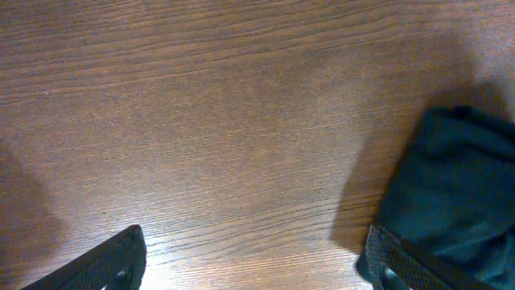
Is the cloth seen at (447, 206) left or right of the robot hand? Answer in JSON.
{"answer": "right"}
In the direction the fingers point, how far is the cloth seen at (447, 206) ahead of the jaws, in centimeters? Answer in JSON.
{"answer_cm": 9.5}
